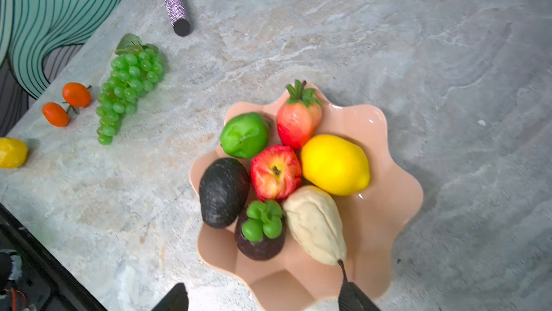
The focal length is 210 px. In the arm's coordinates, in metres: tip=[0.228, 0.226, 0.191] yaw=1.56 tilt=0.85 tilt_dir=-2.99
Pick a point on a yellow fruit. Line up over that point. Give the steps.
Yellow fruit: at (336, 169)
Spot straight below the gripper: (285, 274)
Error right in the image ≈ 0.062 m
Error up in the image ≈ 0.100 m
Image right, in the arm's axes = (cos(yaw), sin(yaw)) = (cos(1.56), sin(1.56)) = (0.011, 1.000)
Image up, in the arm's axes = (-sin(yaw), cos(yaw)) = (-1.000, 0.011)
Move = error right × image right + error up × image up = 0.062 × (0.011, 1.000) + 0.100 × (-1.000, 0.011) = (-0.099, 0.063) m
Target = tip + move = (0.228, 0.226) + (-0.099, 0.063) = (0.129, 0.289) m
Length of the move = √((-0.099)² + 0.063²) = 0.117 m
Lined up before moving (within 0.02 m)? 0.117 ≥ 0.02, so no
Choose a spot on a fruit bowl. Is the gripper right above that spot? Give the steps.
Fruit bowl: at (290, 281)
Spot straight below the gripper: (285, 274)
Error right in the image ≈ 0.006 m
Error up in the image ≈ -0.006 m
Image right, in the arm's axes = (cos(yaw), sin(yaw)) = (cos(1.56), sin(1.56)) = (0.011, 1.000)
Image up, in the arm's axes = (-sin(yaw), cos(yaw)) = (-1.000, 0.011)
Move = error right × image right + error up × image up = 0.006 × (0.011, 1.000) + (-0.006) × (-1.000, 0.011) = (0.006, 0.006) m
Target = tip + move = (0.228, 0.226) + (0.006, 0.006) = (0.234, 0.232) m
Length of the move = √(0.006² + 0.006²) = 0.008 m
Lined up (within 0.02 m)? 0.008 < 0.02, so yes
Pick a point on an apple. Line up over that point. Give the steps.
Apple: at (276, 170)
Spot straight below the gripper: (285, 274)
Error right in the image ≈ -0.003 m
Error up in the image ≈ 0.102 m
Image right, in the arm's axes = (cos(yaw), sin(yaw)) = (cos(1.56), sin(1.56)) = (0.011, 1.000)
Image up, in the arm's axes = (-sin(yaw), cos(yaw)) = (-1.000, 0.011)
Move = error right × image right + error up × image up = -0.003 × (0.011, 1.000) + 0.102 × (-1.000, 0.011) = (-0.102, -0.002) m
Target = tip + move = (0.228, 0.226) + (-0.102, -0.002) = (0.126, 0.224) m
Length of the move = √((-0.102)² + (-0.002)²) = 0.102 m
Lined up before moving (within 0.02 m)? 0.102 ≥ 0.02, so no
